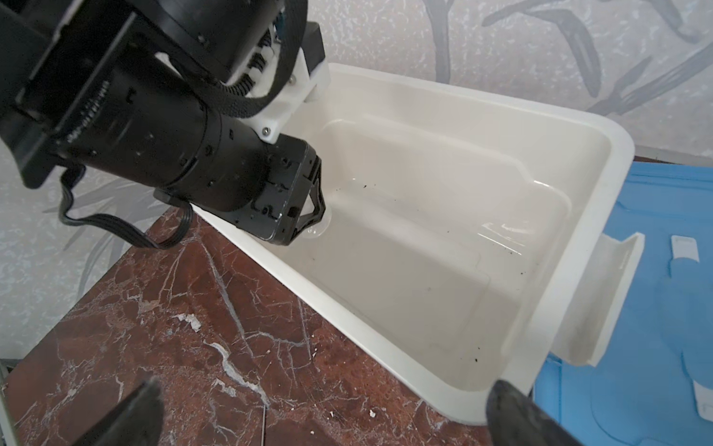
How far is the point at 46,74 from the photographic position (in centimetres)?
10.1

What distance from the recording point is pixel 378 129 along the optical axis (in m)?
0.39

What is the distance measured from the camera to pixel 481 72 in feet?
1.68

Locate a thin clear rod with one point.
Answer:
[262, 442]

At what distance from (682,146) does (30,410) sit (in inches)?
36.16

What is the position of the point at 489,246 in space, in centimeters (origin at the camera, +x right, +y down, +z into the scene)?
(15.5, 2.6, 40.7)

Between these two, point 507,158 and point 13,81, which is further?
point 507,158

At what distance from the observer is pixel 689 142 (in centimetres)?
44.6

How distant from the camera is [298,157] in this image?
8.01 inches

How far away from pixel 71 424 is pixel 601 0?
796 millimetres

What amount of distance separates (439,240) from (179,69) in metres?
0.35

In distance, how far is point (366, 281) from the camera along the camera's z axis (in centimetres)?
41.4

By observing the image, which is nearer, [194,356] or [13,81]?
[13,81]

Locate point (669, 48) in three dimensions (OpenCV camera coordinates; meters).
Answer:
(0.340, -0.180, 0.390)

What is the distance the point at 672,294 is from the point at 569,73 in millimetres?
270

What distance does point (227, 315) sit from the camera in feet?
1.41

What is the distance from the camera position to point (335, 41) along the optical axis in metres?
0.61

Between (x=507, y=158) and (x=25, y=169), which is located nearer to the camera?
(x=25, y=169)
